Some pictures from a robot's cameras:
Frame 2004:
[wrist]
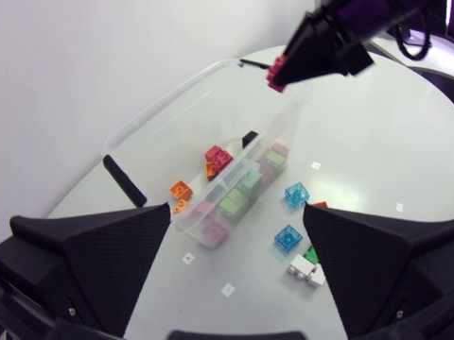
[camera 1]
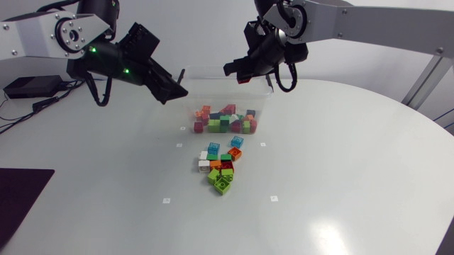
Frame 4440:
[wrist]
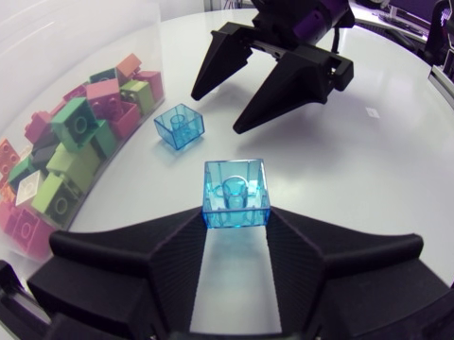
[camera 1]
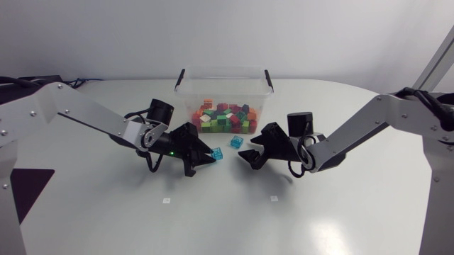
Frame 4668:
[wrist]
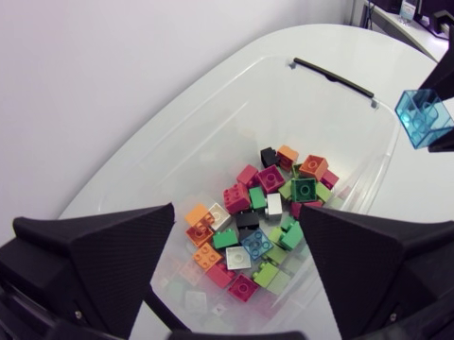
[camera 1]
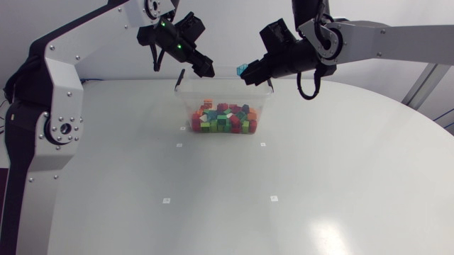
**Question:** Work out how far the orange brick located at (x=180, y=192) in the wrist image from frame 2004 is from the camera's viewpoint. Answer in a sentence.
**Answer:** It's 0.386 meters away.

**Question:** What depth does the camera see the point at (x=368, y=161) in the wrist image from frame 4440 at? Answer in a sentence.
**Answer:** I'd say 0.158 meters.

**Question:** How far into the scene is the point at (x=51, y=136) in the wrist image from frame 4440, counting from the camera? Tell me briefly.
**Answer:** Approximately 0.104 meters.

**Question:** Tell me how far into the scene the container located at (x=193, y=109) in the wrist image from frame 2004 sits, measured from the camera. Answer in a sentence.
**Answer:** It's roughly 0.359 meters from the lens.

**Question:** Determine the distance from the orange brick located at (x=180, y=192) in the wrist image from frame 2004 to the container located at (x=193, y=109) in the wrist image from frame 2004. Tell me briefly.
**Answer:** Roughly 0.151 meters in a straight line.

